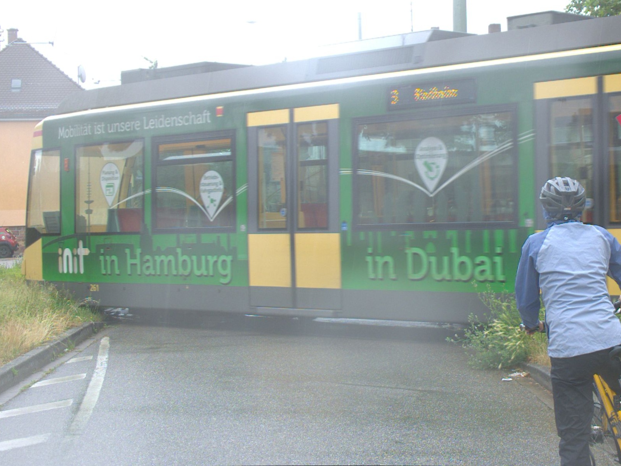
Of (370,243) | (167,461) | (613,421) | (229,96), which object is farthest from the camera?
(229,96)

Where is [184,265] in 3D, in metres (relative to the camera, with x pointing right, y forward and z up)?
(-1.62, 17.21, -0.42)

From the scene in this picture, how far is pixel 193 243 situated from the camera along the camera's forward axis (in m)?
17.2

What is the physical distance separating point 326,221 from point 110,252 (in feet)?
13.9

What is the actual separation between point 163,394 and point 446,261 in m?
4.25

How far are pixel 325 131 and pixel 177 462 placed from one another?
7.67 m

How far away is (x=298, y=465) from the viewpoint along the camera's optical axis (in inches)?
314

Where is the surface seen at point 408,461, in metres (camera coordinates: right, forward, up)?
(0.60, 8.19, -1.40)

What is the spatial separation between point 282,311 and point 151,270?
2578 mm

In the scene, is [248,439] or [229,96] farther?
[229,96]

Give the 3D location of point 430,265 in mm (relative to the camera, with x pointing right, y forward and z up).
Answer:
(1286, 14267, -349)

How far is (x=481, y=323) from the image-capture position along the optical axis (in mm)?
12358

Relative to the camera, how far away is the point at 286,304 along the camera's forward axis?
15906 mm

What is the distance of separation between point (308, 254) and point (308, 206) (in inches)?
114

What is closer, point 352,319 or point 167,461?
point 167,461

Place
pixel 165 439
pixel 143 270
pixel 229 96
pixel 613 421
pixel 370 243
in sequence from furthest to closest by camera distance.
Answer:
pixel 143 270 > pixel 229 96 > pixel 370 243 > pixel 165 439 > pixel 613 421

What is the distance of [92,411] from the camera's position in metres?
8.97

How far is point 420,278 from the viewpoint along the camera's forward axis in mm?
14289

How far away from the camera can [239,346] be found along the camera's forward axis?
14.8m

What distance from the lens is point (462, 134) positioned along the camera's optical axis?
9.92 metres

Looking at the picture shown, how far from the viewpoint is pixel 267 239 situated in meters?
16.1

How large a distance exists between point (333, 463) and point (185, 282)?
9.37 m

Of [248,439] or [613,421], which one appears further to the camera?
[248,439]
